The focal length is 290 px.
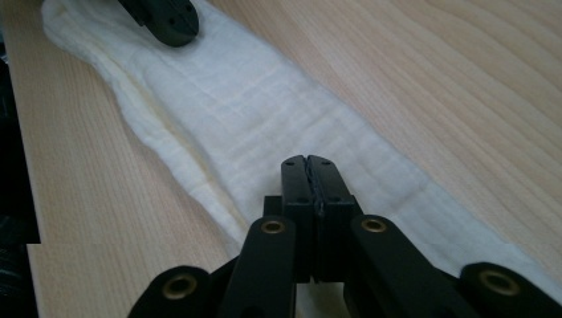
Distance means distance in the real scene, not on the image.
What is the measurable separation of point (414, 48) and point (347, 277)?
12.5 cm

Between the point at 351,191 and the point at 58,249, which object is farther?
the point at 58,249

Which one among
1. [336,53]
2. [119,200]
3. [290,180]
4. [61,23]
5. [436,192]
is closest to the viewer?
[290,180]

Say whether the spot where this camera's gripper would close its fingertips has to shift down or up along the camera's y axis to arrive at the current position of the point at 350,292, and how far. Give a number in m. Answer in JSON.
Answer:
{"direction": "down", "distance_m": 0.027}

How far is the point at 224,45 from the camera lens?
0.158 meters

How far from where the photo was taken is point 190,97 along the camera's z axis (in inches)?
5.39

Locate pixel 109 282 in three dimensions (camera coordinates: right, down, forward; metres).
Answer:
(-0.069, 0.050, 0.115)

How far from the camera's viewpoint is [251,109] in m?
0.128

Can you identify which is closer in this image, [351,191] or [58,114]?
[351,191]

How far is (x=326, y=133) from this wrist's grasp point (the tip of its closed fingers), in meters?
0.020

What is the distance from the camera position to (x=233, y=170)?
114 millimetres

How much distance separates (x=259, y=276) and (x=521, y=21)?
0.183m

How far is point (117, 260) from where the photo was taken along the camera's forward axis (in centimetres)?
11.9

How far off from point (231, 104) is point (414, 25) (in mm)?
107

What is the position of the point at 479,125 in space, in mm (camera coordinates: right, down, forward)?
(88, -15, 127)

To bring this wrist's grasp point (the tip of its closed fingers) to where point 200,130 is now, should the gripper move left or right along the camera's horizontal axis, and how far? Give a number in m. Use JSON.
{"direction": "left", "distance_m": 0.043}

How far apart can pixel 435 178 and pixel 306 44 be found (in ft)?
0.307

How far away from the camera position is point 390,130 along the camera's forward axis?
0.130 meters

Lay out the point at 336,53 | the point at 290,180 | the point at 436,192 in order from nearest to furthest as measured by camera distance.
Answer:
the point at 290,180 → the point at 436,192 → the point at 336,53

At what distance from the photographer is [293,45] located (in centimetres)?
15.6

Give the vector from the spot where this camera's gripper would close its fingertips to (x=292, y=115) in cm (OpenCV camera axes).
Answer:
(-0.4, -2.5, 0.9)

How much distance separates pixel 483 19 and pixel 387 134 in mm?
88

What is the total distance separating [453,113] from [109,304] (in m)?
0.166

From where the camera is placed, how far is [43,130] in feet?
0.494

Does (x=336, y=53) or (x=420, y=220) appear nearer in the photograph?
(x=420, y=220)

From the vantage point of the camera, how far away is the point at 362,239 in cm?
6.4

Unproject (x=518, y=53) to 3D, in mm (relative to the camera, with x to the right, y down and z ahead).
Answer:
(116, -51, 140)
